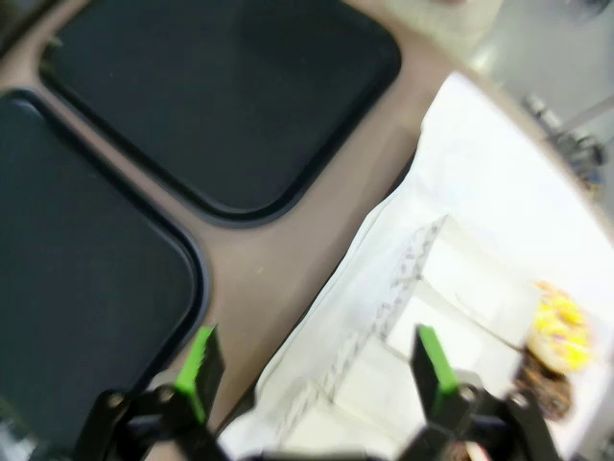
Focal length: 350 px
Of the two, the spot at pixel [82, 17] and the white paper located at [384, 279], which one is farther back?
the spot at pixel [82, 17]
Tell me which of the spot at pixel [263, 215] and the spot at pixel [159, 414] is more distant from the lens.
the spot at pixel [263, 215]
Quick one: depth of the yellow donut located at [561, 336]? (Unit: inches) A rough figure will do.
9 inches
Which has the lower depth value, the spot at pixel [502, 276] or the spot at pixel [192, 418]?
the spot at pixel [192, 418]
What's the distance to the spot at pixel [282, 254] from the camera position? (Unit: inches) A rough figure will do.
11 inches
